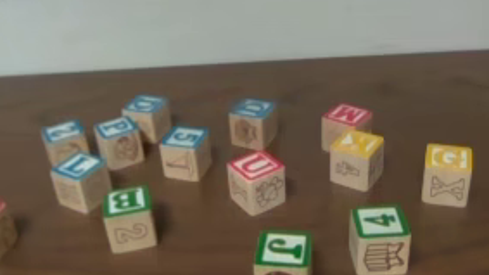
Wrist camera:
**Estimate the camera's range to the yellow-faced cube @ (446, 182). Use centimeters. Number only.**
37.8

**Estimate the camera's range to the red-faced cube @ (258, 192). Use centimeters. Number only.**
38.8

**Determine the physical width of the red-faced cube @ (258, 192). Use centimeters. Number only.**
3.9

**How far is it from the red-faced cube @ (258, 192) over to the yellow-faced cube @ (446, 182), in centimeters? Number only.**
12.8

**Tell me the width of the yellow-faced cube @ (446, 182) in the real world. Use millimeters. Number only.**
29

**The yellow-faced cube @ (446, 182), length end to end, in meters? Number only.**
0.042

